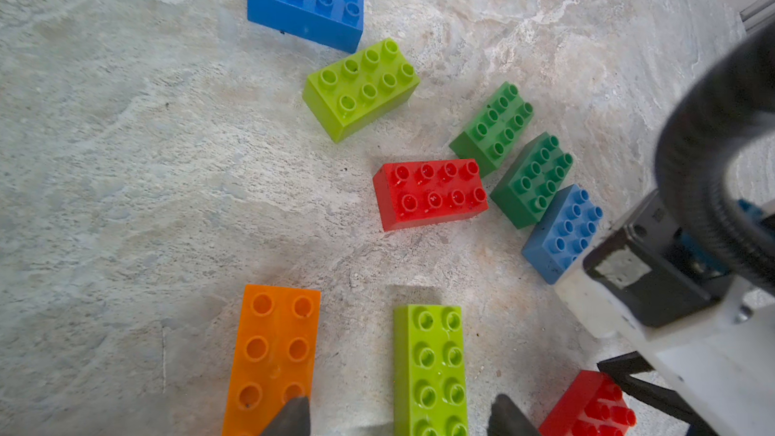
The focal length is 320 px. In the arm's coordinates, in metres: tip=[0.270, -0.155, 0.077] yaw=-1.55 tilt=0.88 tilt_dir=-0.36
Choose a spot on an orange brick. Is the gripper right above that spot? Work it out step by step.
Orange brick: pixel (279, 316)
Going straight down, the gripper lands at: (343, 382)
Offset right in the picture ≈ -0.032 m
Offset up in the picture ≈ 0.026 m
Picture right, in the arm's axes = (cos(yaw), sin(yaw)) = (cos(-1.55), sin(-1.55)) = (0.021, -1.000)
Picture up, in the arm's axes = (-sin(yaw), cos(yaw)) = (1.000, 0.021)
Move = offset right × picture right + offset up × picture up = -0.032 × (0.021, -1.000) + 0.026 × (1.000, 0.021) = (0.025, 0.033) m
New position = tip + move = (0.270, -0.155) + (0.025, 0.033) = (0.295, -0.122) m
Distance to move = √(0.025² + 0.033²) = 0.041 m
Lined up (within 0.02 m)? 0.041 ≥ 0.02, so no
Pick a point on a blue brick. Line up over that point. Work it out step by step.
Blue brick: pixel (302, 1)
Going straight down, the gripper lands at: (343, 382)
Offset right in the picture ≈ -0.038 m
Offset up in the picture ≈ 0.181 m
Picture right, in the arm's axes = (cos(yaw), sin(yaw)) = (cos(-1.55), sin(-1.55)) = (0.021, -1.000)
Picture up, in the arm's axes = (-sin(yaw), cos(yaw)) = (1.000, 0.021)
Move = offset right × picture right + offset up × picture up = -0.038 × (0.021, -1.000) + 0.181 × (1.000, 0.021) = (0.180, 0.042) m
New position = tip + move = (0.270, -0.155) + (0.180, 0.042) = (0.450, -0.113) m
Distance to move = √(0.180² + 0.042²) = 0.185 m
Already lined up (within 0.02 m)? 0.185 ≥ 0.02, so no
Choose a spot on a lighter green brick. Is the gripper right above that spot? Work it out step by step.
Lighter green brick: pixel (366, 83)
Going straight down, the gripper lands at: (343, 382)
Offset right in the picture ≈ -0.002 m
Offset up in the picture ≈ 0.139 m
Picture right, in the arm's axes = (cos(yaw), sin(yaw)) = (cos(-1.55), sin(-1.55)) = (0.021, -1.000)
Picture up, in the arm's axes = (-sin(yaw), cos(yaw)) = (1.000, 0.021)
Move = offset right × picture right + offset up × picture up = -0.002 × (0.021, -1.000) + 0.139 × (1.000, 0.021) = (0.139, 0.005) m
New position = tip + move = (0.270, -0.155) + (0.139, 0.005) = (0.409, -0.150) m
Distance to move = √(0.139² + 0.005²) = 0.139 m
Lined up (within 0.02 m)? 0.139 ≥ 0.02, so no
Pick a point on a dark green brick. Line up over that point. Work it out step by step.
Dark green brick: pixel (529, 184)
Going straight down, the gripper lands at: (343, 382)
Offset right in the picture ≈ 0.109 m
Offset up in the picture ≈ 0.105 m
Picture right, in the arm's axes = (cos(yaw), sin(yaw)) = (cos(-1.55), sin(-1.55)) = (0.021, -1.000)
Picture up, in the arm's axes = (-sin(yaw), cos(yaw)) = (1.000, 0.021)
Move = offset right × picture right + offset up × picture up = 0.109 × (0.021, -1.000) + 0.105 × (1.000, 0.021) = (0.107, -0.107) m
New position = tip + move = (0.270, -0.155) + (0.107, -0.107) = (0.377, -0.262) m
Distance to move = √(0.107² + (-0.107)²) = 0.151 m
Already lined up (within 0.02 m)? 0.151 ≥ 0.02, so no
